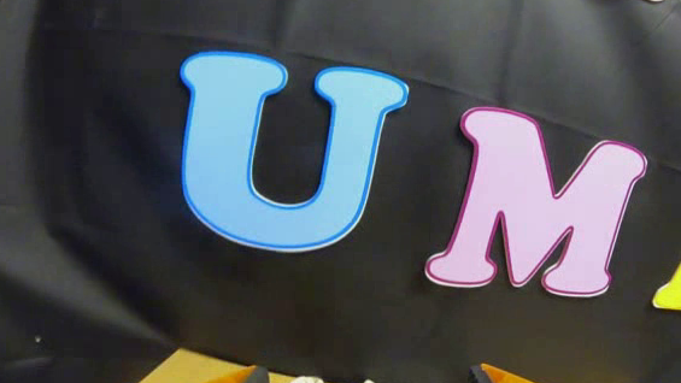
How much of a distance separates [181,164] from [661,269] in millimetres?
883

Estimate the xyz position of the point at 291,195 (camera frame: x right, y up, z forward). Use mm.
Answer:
(-74, -7, 572)

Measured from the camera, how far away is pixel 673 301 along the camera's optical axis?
0.534 m

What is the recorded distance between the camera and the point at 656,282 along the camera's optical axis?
0.535 m

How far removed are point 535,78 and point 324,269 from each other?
48.2 centimetres

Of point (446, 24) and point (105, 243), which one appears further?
point (105, 243)

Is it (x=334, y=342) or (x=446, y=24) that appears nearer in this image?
(x=446, y=24)

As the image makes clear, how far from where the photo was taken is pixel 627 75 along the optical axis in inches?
19.92

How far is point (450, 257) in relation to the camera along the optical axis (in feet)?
1.860

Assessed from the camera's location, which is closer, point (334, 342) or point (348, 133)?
point (348, 133)

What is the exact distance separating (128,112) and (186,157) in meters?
0.147

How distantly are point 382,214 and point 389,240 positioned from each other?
47 mm

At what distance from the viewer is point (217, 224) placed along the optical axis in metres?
0.583

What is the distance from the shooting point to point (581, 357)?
0.592 m

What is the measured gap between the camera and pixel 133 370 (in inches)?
26.55

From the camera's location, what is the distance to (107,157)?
0.587 metres

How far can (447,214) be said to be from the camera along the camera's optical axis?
22.03 inches

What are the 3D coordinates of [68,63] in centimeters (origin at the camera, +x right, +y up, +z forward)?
(-52.3, 27.8, 56.1)

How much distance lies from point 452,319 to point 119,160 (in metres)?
0.648

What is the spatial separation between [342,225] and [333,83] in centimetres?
23.9

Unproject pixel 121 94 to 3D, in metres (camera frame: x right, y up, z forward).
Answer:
(-0.377, 0.189, 0.565)
